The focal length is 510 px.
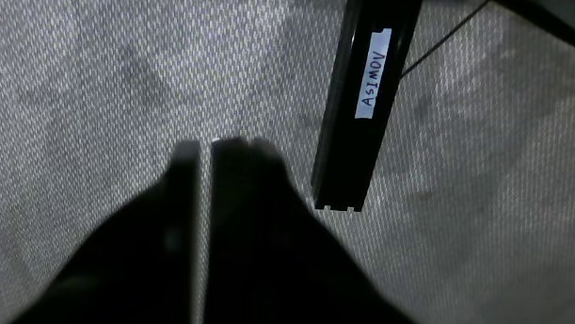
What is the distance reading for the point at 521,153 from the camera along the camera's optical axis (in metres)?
0.55

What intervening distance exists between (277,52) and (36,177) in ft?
1.02

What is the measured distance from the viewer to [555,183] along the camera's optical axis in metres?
0.57

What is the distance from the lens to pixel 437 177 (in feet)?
1.84

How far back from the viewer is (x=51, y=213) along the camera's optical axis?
590 millimetres

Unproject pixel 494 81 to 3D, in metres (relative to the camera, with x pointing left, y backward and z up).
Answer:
(-0.188, -0.508, 0.072)

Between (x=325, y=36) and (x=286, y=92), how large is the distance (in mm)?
67

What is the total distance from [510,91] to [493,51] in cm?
4.6

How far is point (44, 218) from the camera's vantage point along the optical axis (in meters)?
0.59

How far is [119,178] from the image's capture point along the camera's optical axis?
0.57 metres

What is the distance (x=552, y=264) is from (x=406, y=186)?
0.21 metres

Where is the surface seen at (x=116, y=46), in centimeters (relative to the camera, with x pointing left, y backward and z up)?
(16.9, -50.0, 11.3)

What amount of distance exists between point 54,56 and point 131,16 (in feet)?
0.30

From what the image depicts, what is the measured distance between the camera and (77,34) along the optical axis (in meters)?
0.49

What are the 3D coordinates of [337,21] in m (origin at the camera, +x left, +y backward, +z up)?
(-0.043, -0.496, 0.128)

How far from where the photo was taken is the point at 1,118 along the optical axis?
527mm

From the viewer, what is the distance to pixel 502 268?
0.63 metres

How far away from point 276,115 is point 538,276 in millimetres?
371
